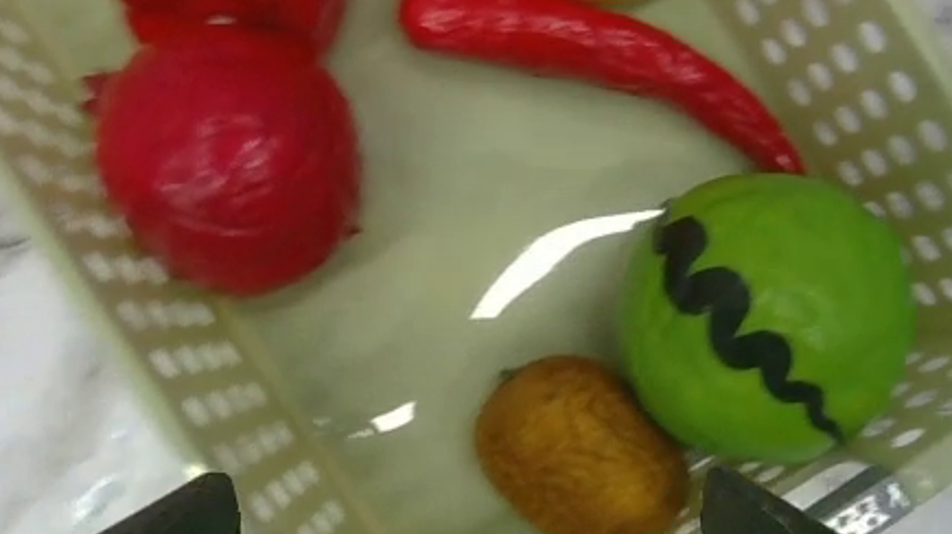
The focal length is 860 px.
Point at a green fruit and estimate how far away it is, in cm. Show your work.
Pixel: (767, 311)
Edges: (620, 319), (913, 319)
Apparent size = 913 - 620 = 293 px
Real size ≈ 7.5 cm
Depth = focal length · real size / apparent size = 860 · 7.5 / 293 = 22.0 cm
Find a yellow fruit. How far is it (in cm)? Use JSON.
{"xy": [572, 451], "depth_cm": 24.9}
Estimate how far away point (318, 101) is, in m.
0.227
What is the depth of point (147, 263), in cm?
24.9
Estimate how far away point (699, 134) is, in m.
0.285
